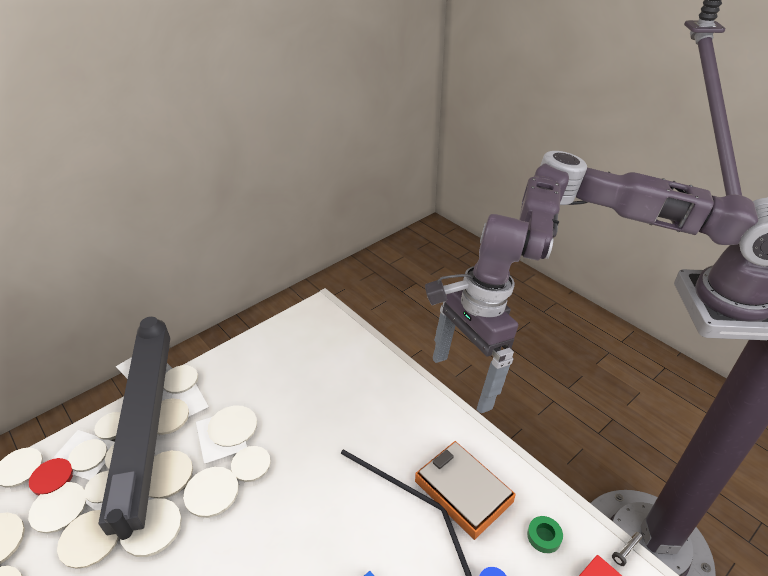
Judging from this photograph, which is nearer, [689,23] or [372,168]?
[689,23]

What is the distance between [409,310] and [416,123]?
86.6 centimetres

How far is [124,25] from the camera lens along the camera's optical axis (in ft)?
5.22

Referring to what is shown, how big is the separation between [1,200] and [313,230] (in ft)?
3.84

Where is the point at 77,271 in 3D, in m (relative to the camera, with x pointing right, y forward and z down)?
(-1.010, 1.853, -0.054)

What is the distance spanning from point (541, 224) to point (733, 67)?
133.1 centimetres

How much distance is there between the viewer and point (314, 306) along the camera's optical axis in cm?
134.2

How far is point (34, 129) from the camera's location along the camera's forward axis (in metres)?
1.57

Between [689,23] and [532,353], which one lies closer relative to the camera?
[689,23]

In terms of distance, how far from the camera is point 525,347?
224.3cm

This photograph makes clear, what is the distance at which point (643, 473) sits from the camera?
1813mm

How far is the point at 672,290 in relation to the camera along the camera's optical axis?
2119 mm

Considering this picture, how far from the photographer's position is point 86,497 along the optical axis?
965mm

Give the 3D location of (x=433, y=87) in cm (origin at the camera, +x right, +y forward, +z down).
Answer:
(22.3, 253.6, -90.4)

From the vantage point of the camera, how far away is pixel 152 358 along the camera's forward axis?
1152 millimetres

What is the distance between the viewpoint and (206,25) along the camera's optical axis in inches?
68.58

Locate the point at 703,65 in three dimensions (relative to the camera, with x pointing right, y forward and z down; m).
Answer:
(0.635, 1.118, -0.443)

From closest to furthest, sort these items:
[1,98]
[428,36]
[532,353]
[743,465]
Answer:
[1,98], [743,465], [532,353], [428,36]

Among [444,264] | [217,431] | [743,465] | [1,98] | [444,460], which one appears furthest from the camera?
[444,264]

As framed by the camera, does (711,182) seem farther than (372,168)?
No

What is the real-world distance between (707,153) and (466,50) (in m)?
1.06

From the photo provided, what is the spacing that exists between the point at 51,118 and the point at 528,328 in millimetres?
1821

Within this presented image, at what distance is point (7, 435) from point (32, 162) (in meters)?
0.99
